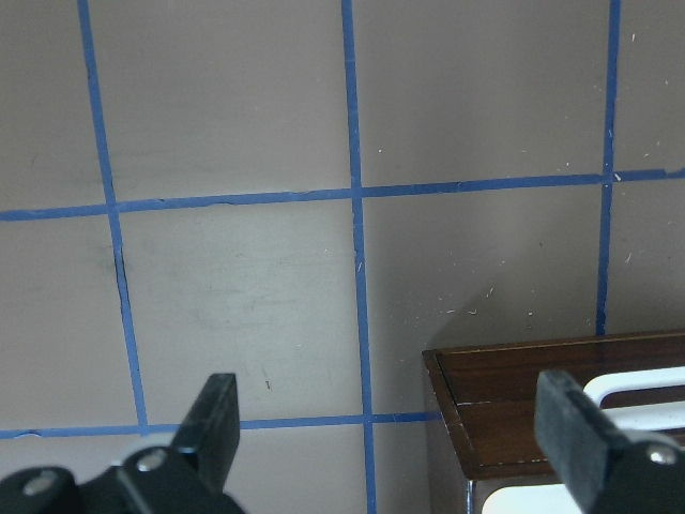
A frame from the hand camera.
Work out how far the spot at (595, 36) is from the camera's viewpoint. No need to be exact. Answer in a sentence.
From where the picture was taken, the spot at (595, 36) is about 451 millimeters away.
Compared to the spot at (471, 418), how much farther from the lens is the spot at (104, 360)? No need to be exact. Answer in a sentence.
The additional distance from the camera to the spot at (104, 360), beyond the spot at (471, 418), is 142 millimeters.
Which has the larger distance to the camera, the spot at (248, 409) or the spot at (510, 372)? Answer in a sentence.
Of the two, the spot at (248, 409) and the spot at (510, 372), the farther is the spot at (248, 409).
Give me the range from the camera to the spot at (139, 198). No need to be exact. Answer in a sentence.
Relative to the camera, the spot at (139, 198) sits at a depth of 482 millimeters.
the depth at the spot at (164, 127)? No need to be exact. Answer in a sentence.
The range from the camera to the spot at (164, 127) is 470 millimeters.
